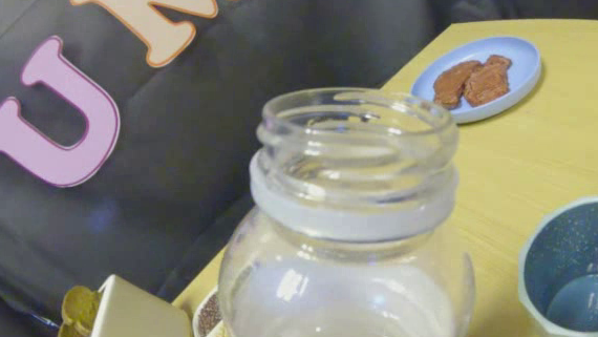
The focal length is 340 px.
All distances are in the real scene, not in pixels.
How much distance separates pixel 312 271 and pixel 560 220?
161 mm

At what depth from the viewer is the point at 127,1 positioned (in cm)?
53.9

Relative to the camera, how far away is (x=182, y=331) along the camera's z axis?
0.43 metres

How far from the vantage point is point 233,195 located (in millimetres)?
719

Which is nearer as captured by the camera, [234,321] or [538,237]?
[234,321]

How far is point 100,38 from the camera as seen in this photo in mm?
549

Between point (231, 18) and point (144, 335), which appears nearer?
point (144, 335)

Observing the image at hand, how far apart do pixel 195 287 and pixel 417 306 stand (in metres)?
0.55

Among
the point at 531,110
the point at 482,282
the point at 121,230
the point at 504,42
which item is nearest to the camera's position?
the point at 482,282

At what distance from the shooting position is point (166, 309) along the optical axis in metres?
0.46

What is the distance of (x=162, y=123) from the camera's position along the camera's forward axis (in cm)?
63.9

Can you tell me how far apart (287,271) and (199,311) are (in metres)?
0.46

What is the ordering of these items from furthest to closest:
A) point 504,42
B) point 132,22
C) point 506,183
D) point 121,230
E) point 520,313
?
point 121,230
point 132,22
point 504,42
point 506,183
point 520,313

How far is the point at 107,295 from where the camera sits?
38.7cm

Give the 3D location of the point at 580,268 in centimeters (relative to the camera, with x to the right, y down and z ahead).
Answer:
(19.1, 7.3, 16.7)

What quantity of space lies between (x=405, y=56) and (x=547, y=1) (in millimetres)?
519

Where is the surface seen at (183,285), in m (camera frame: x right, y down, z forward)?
(-0.282, 0.304, 0.736)

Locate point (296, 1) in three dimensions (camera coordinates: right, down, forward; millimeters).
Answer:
(-17, -397, 635)

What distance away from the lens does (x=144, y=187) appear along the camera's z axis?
0.66m

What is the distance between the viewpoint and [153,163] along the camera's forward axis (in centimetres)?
65.5

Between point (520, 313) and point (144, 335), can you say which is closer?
point (520, 313)

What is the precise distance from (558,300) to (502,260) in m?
0.07

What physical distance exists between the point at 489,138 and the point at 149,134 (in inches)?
23.22
